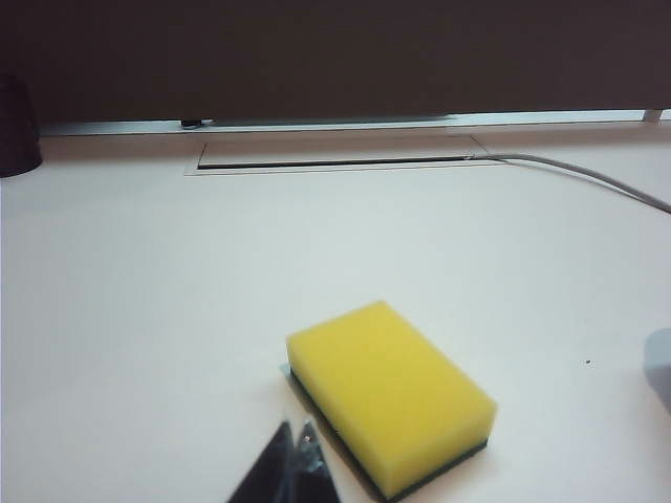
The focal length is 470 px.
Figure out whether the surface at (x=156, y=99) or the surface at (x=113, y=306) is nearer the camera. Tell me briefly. It's the surface at (x=113, y=306).
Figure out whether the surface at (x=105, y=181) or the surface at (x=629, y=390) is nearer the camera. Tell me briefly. It's the surface at (x=629, y=390).
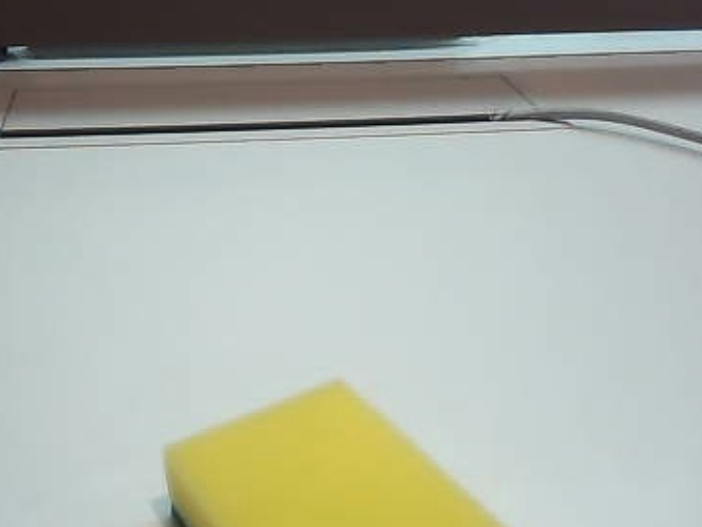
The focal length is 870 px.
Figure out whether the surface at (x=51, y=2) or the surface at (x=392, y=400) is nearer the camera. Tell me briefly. It's the surface at (x=392, y=400).
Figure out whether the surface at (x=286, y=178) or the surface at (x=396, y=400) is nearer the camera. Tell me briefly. It's the surface at (x=396, y=400).
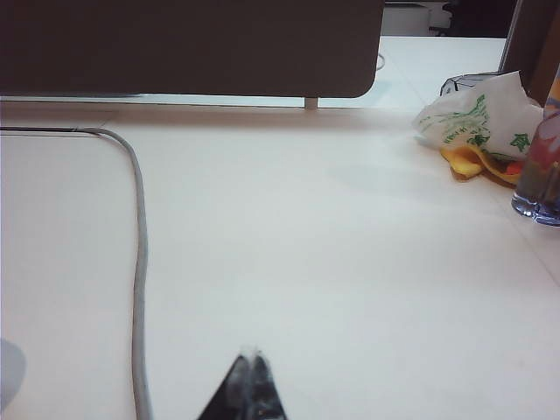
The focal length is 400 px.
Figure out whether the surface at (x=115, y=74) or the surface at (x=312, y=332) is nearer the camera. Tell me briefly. It's the surface at (x=312, y=332).
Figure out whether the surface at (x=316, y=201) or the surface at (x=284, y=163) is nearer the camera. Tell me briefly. It's the surface at (x=316, y=201).
